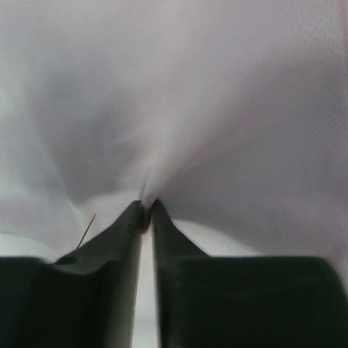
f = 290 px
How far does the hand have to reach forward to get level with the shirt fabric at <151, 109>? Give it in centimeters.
1.7 cm
